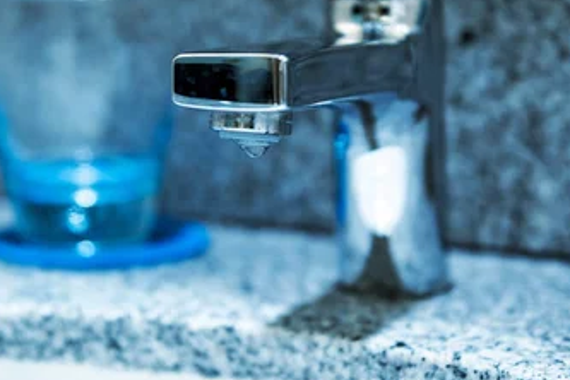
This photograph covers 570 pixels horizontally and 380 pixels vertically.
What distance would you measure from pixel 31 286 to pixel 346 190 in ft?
0.53

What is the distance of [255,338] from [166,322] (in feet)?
0.13

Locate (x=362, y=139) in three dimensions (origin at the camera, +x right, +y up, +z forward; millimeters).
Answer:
(34, 22, 493)

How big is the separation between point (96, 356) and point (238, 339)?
0.22 ft

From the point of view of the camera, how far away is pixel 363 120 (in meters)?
0.49

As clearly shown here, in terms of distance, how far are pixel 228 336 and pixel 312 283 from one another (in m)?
0.09

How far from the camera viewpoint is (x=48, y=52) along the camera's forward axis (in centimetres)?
56

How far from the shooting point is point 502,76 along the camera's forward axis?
23.2 inches

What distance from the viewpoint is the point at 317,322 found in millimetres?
488

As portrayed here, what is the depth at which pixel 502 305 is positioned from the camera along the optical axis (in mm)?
521

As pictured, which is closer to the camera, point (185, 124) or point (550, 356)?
point (550, 356)

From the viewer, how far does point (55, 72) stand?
562 millimetres

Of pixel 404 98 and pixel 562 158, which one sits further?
pixel 562 158

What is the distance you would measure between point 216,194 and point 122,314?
7.6 inches

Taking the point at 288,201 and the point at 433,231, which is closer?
the point at 433,231

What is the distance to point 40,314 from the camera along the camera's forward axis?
1.64 ft

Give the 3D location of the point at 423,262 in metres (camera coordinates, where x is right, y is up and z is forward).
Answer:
(0.06, -0.03, 0.52)

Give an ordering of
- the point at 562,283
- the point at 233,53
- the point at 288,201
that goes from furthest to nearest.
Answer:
the point at 288,201 > the point at 562,283 > the point at 233,53

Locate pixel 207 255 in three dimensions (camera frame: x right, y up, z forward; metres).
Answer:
(-0.04, -0.04, 0.61)

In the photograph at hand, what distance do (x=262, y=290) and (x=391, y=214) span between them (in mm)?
78

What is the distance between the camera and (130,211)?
1.93 feet

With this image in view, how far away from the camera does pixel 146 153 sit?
0.59 meters

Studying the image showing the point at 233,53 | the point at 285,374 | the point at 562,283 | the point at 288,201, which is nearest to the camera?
the point at 233,53
